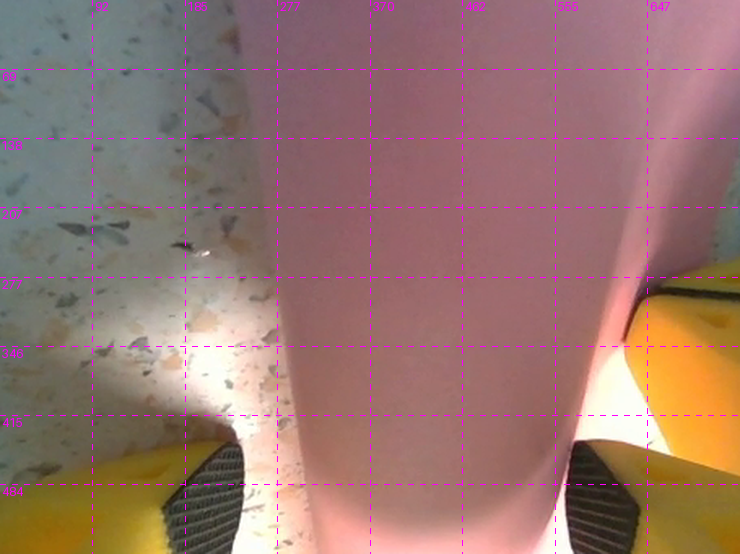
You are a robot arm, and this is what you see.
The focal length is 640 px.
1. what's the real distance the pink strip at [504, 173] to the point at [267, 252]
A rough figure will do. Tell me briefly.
approx 3 centimetres
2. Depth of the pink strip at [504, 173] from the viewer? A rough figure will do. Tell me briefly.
Looks like 8 centimetres.
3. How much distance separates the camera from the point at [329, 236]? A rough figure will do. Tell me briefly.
Looks like 8 centimetres.
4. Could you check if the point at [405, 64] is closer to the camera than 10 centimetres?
Yes
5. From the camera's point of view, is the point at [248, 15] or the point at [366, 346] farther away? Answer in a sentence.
The more distant is the point at [366, 346].
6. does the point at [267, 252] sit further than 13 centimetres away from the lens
No
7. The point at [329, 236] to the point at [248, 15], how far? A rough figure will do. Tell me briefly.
About 3 centimetres apart.
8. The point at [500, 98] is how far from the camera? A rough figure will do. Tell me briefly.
Depth: 7 centimetres.
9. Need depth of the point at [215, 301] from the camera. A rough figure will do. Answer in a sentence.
I'd estimate 8 centimetres.
